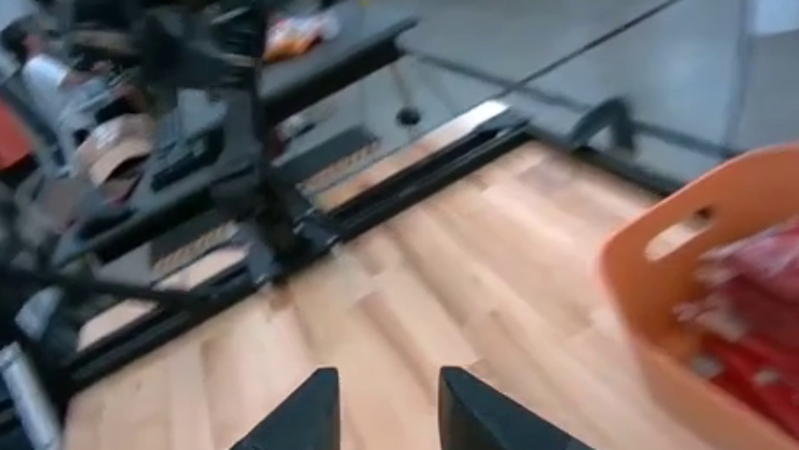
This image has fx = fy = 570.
1. Are my finger tips less than 30 inches off from the basket near <792, 180>?
yes
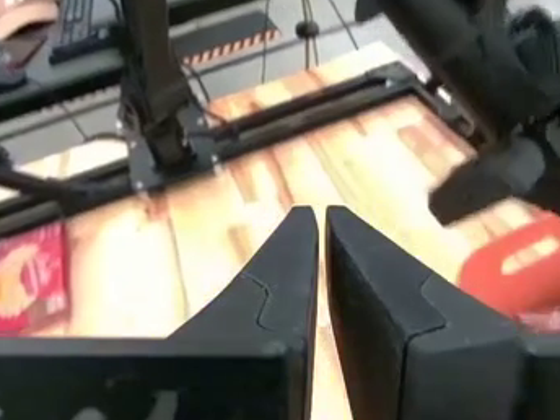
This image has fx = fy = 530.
2. Are my finger tips less than 8 inches off from the orange plastic rectangular bin near <547, 262>?
no
